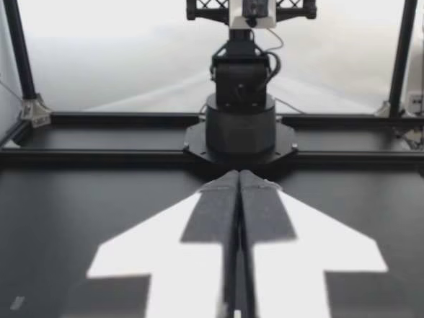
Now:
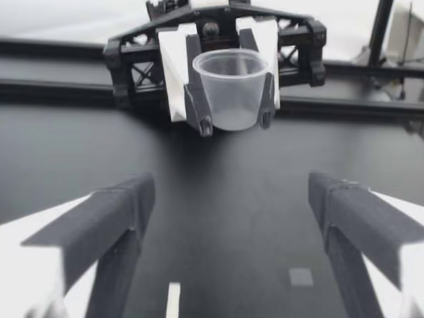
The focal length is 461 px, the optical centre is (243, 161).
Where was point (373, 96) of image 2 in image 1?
[395, 145]
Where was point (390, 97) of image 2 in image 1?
[410, 145]
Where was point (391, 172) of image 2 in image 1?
[406, 215]
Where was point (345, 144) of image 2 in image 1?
[368, 191]
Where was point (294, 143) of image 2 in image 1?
[325, 192]
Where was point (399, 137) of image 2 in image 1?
[415, 183]
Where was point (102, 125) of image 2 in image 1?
[170, 184]
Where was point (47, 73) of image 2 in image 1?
[122, 140]
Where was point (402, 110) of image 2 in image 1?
[420, 158]
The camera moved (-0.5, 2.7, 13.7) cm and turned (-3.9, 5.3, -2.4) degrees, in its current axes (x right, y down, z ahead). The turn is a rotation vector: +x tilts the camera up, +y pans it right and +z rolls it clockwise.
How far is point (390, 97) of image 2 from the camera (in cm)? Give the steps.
Same point in image 1: (410, 145)
Lens distortion: small
Without the rotation = (410, 145) rotated by (3.9, -5.3, 2.4) degrees = (365, 120)
Parallax in x = 365 - 390 = -25 px
Pixels from centre = 365 - 243 = 122 px
Depth = (focal length × move right - pixels from centre × move ahead) / parallax = (461 × (-0.5) - 122 × 13.7) / (-25) = (-230.5 - 1671.4) / (-25) = -1901.9 / (-25) = 76.1 cm
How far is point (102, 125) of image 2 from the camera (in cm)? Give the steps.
Same point in image 1: (170, 184)
Lens distortion: small
Without the rotation = (170, 184) rotated by (3.9, -5.3, 2.4) degrees = (125, 149)
Parallax in y = 149 - 125 = 24 px
Pixels from centre = 149 - 161 = -12 px
Depth = (focal length × move down - pixels from centre × move ahead) / parallax = (461 × 2.7 - (-12) × 13.7) / 24 = (1244.7 - (-164.4)) / 24 = 1409.1 / 24 = 58.7 cm
